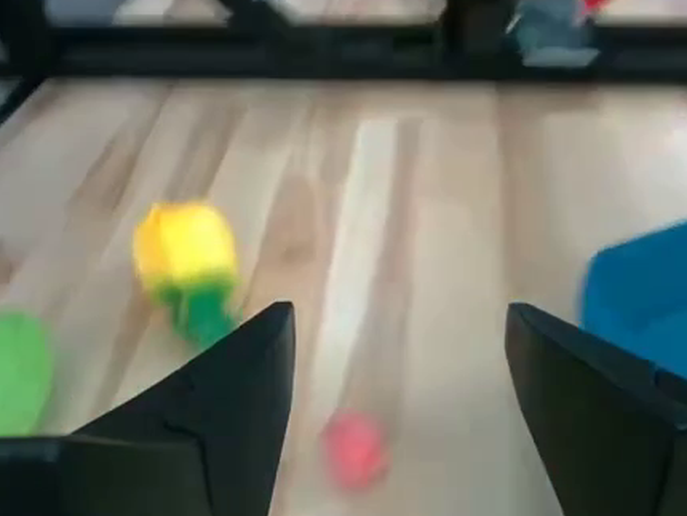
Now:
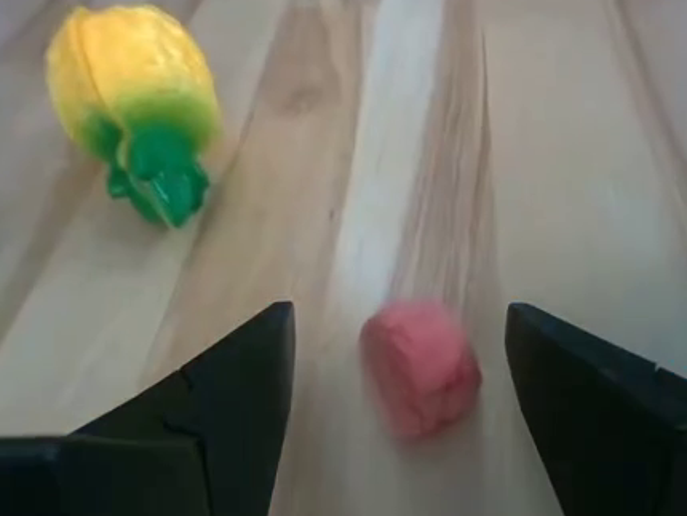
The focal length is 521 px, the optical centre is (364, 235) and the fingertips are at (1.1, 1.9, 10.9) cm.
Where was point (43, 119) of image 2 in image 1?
[113, 260]
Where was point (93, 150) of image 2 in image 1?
[161, 300]
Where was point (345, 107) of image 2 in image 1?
[321, 264]
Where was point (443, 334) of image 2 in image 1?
[365, 434]
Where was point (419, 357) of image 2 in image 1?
[353, 445]
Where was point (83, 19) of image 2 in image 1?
[160, 214]
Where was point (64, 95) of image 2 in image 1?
[146, 265]
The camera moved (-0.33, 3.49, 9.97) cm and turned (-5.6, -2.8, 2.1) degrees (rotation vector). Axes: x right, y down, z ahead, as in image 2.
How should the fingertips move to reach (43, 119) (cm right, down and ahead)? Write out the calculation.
In image 1: (113, 260)
Lens distortion: small
Corrected for the turn = (113, 260) rotated by (5.6, 2.8, -2.1) degrees = (144, 218)
Parallax in x = 144 − 43 = 101 px
Pixels from centre = 144 − 364 = -220 px
Depth = (focal length × move right − pixels from centre × move ahead) ÷ parallax = (521 × (-0.33) − (-220) × 9.97) ÷ 101 = (-171.93 − (-2193.4)) ÷ 101 = 2021.47 ÷ 101 = 20.0 cm
Right of the camera = (x − centre x) × depth ÷ focal length = (43 − 364) × 20.0 ÷ 521 = -12.3 cm
Down from the camera = (y − centre y) × depth ÷ focal length = (119 − 235) × 20.0 ÷ 521 = -4.5 cm
Offset = (right, down, depth) − fingertips = (-12.3, -4.5, 20.0) − (1.1, 1.9, 10.9) = (-13.4, -6.4, 9.1) cm
Would the fingertips close on that exact spot? no
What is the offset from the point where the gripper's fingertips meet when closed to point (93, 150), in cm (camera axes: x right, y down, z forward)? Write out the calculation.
In image 1: (161, 300)
Lens distortion: small
Corrected for the turn = (161, 300) rotated by (5.6, 2.8, -2.1) degrees = (193, 255)
Parallax in y = 255 − 150 = 105 px
Pixels from centre = 255 − 235 = 20 px
Depth = (focal length × move down − pixels from centre × move ahead) ÷ parallax = (521 × 3.49 − 20 × 9.97) ÷ 105 = (1818.29 − 199.4) ÷ 105 = 1618.89 ÷ 105 = 15.4 cm
Right of the camera = (x − centre x) × depth ÷ focal length = (93 − 364) × 15.4 ÷ 521 = -8.0 cm
Down from the camera = (y − centre y) × depth ÷ focal length = (150 − 235) × 15.4 ÷ 521 = -2.5 cm
Offset = (right, down, depth) − fingertips = (-8.0, -2.5, 15.4) − (1.1, 1.9, 10.9) = (-9.1, -4.4, 4.5) cm
Would the fingertips close on that exact spot? no
